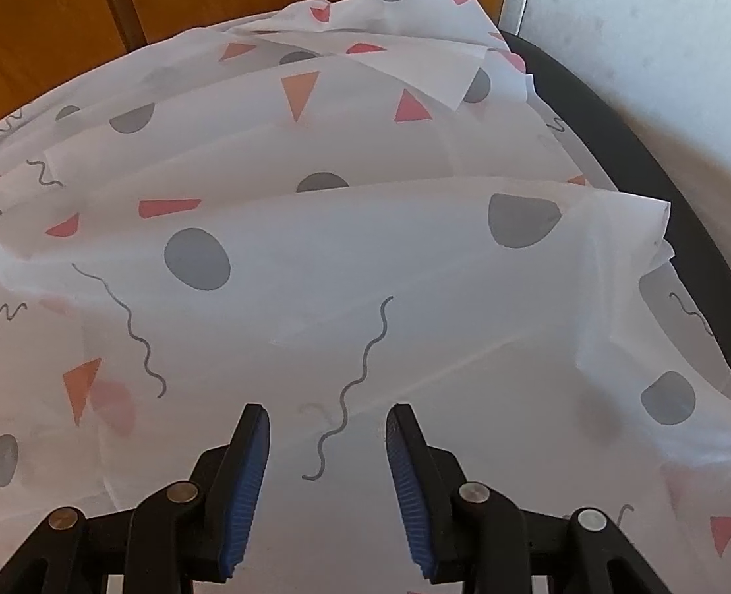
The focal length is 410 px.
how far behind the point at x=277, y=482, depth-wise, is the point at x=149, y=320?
2.9 centimetres.
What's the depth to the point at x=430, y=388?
16.7 centimetres.
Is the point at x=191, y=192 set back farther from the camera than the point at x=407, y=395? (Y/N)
Y.
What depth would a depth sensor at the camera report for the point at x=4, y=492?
12.8 centimetres.
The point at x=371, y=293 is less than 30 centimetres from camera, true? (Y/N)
Y.
